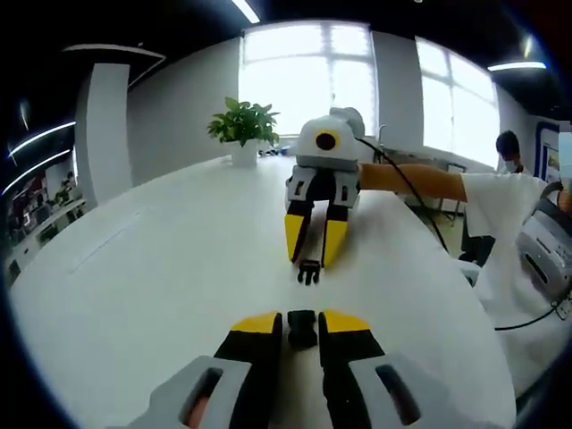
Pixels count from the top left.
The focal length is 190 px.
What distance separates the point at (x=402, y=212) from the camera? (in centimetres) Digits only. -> 32.3
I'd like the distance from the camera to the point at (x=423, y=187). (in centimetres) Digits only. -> 29.8
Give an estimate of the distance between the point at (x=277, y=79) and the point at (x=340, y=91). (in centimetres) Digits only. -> 79.5
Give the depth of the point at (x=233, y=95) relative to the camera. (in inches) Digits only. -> 74.8
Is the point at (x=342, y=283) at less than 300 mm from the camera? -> yes
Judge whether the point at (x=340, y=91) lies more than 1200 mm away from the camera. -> yes
